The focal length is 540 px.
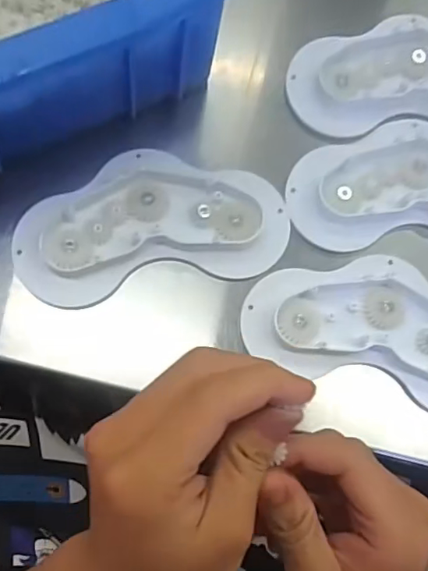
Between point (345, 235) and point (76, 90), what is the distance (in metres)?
0.165

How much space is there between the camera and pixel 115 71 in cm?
28.9

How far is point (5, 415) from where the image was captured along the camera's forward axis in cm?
38.9

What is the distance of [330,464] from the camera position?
224 millimetres

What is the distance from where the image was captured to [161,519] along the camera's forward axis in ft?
0.597

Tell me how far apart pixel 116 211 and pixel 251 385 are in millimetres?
151

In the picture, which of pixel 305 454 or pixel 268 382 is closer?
pixel 268 382

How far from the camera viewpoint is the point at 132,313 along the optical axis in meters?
0.475

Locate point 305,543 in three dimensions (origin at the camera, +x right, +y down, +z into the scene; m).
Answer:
(0.040, 0.114, 0.221)

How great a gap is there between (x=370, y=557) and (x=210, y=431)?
3.79 inches

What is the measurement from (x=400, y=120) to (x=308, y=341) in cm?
15.0

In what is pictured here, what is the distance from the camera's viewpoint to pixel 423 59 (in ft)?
1.171

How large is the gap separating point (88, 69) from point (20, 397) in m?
0.238

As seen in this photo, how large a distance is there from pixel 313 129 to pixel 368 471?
0.691ft

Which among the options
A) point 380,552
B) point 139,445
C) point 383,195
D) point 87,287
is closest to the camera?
point 139,445

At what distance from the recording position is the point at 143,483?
0.180 meters

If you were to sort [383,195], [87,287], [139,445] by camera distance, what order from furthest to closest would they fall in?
[383,195] → [87,287] → [139,445]

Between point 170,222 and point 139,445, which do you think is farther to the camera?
point 170,222

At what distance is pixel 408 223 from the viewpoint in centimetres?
32.8

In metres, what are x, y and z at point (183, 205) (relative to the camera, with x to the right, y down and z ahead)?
(-0.018, -0.041, 0.311)

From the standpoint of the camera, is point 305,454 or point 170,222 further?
point 170,222

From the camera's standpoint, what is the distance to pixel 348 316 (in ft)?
0.995

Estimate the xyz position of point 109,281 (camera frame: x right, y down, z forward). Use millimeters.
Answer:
(-57, 0, 295)
